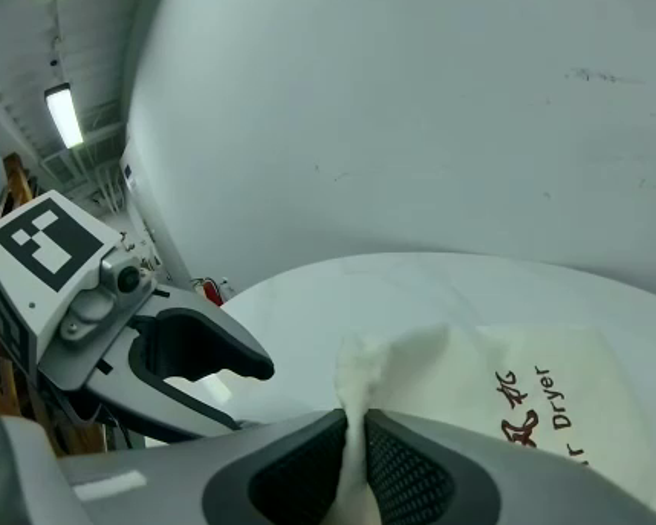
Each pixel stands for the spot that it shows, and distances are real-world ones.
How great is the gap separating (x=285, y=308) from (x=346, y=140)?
38.4cm

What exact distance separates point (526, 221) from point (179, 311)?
0.482 m

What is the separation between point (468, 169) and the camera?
0.351 m

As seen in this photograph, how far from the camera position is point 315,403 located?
8.83 inches

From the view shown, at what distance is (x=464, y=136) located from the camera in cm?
33.4

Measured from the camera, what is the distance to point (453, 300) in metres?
0.304

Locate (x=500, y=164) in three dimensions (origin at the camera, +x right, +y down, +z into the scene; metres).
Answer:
(0.274, -0.171, 0.309)

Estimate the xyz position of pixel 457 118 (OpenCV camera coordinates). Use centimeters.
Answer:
(20.7, -24.9, 32.7)

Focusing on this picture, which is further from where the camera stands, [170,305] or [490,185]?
[490,185]

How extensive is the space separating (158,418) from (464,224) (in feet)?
1.599

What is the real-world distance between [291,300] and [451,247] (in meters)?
0.341

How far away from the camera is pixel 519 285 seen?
0.283m

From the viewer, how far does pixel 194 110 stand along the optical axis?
898 mm

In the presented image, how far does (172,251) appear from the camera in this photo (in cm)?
288.1

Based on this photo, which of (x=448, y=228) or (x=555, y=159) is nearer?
(x=555, y=159)

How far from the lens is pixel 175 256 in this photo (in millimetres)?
2906

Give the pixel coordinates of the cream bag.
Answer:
(546, 384)

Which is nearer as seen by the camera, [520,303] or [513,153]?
[520,303]
